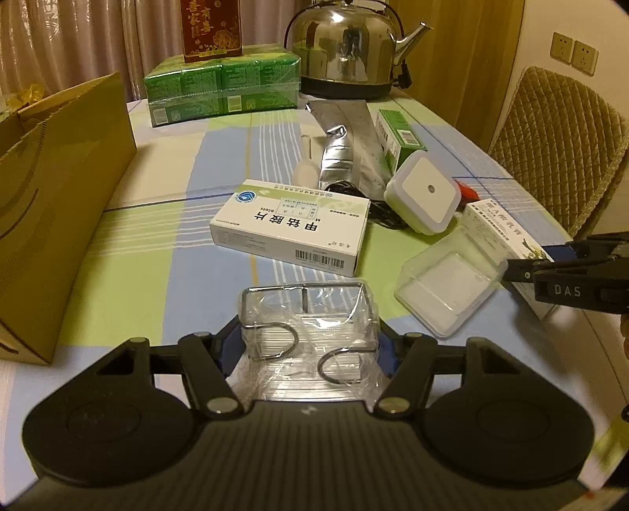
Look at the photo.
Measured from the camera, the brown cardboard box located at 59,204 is 180 millimetres away.
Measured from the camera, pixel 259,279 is 221 millimetres away.
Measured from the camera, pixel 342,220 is 234 millimetres away.
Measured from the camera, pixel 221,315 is 196 millimetres away.
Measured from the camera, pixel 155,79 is 374 millimetres away.
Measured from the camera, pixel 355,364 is 133 millimetres away.
